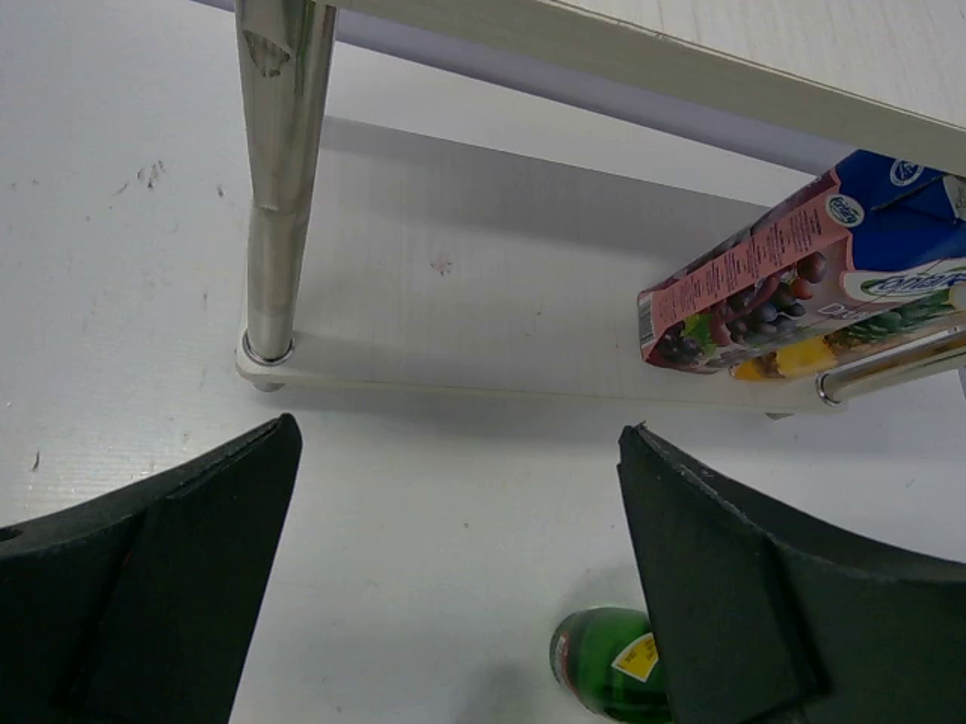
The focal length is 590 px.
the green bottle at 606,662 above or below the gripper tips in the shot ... below
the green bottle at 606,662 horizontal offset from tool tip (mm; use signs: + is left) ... -81
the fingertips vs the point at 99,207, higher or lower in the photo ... lower
